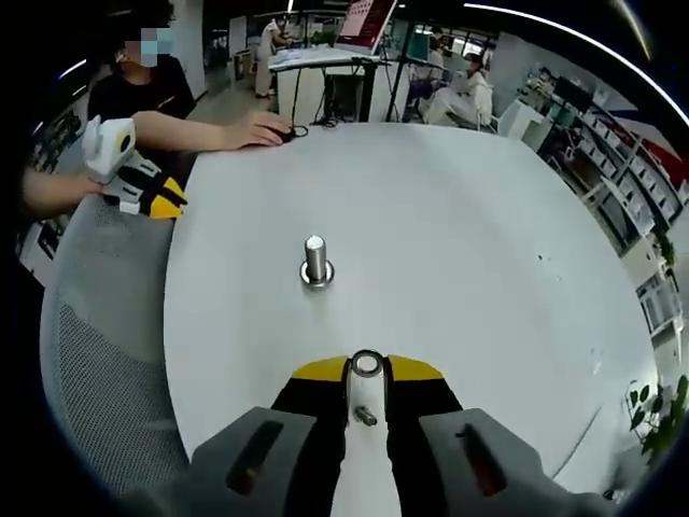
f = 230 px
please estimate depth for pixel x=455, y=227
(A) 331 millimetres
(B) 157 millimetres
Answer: (A)
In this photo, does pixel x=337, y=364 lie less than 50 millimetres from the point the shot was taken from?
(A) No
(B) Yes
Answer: (A)
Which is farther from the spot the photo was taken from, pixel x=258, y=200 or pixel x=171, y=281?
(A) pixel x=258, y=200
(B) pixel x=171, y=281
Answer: (A)
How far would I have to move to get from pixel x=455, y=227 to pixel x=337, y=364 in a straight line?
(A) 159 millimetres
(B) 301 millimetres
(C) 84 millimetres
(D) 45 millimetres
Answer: (B)
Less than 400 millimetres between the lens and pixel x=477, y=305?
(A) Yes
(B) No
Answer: (A)
